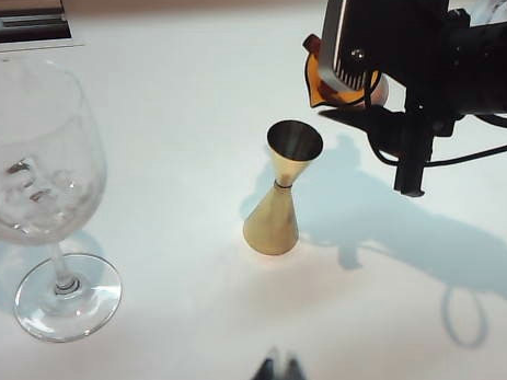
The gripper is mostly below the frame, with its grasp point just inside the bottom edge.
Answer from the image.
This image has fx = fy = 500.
**What is the lateral distance, with direction, from the gripper tips to the jigger at (271,231) (cm)? A rough figure will do. Tell me briefly.**
For the jigger at (271,231): 4 centimetres to the left.

**How far forward is the jigger at (271,231), measured from the fingertips along where the gripper points (cm)? A rough figure will do. Tell me briefly.**
Roughly 30 centimetres ahead of the tips.

